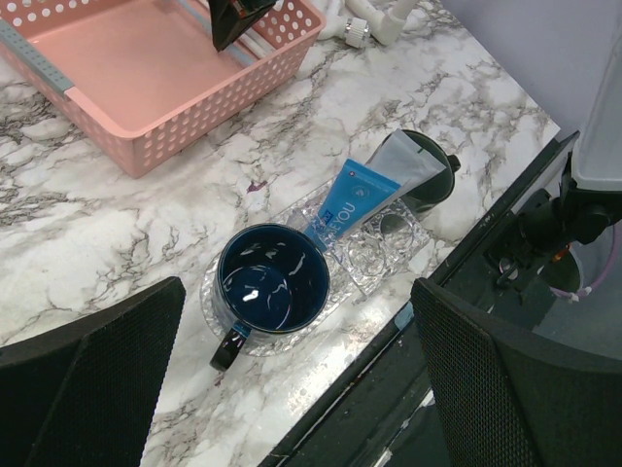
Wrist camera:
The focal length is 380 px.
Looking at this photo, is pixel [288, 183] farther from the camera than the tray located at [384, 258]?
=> yes
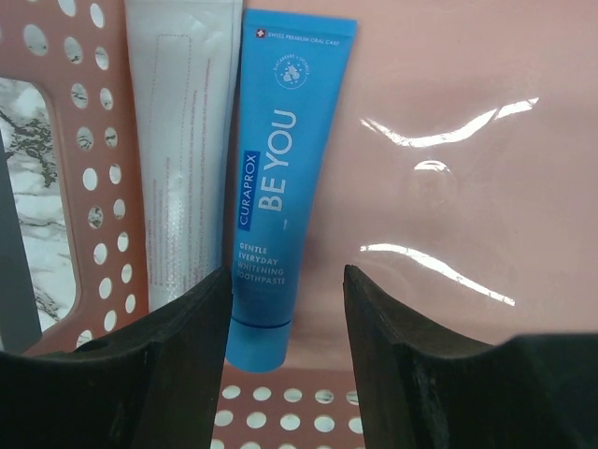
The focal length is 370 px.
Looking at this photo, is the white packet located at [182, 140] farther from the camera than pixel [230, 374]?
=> no
